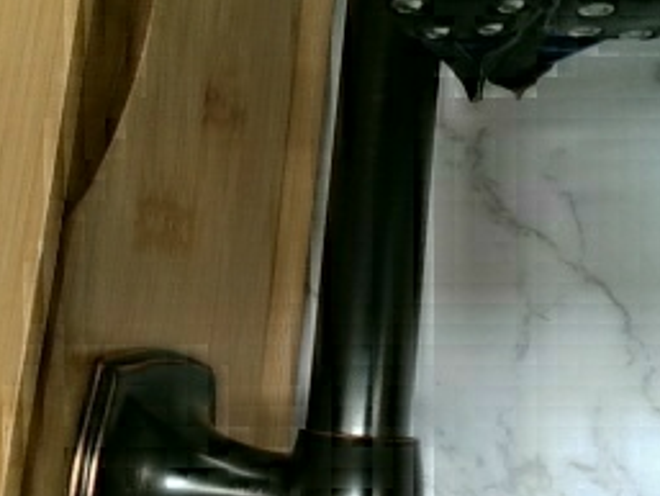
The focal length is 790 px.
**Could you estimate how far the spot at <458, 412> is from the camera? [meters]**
0.209 m

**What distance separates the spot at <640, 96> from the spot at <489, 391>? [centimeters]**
8.5 cm

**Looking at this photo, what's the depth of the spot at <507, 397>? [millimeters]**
204 mm

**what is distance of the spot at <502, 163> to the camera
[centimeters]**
21.2 cm

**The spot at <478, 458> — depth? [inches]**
8.1 in

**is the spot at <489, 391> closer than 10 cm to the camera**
no

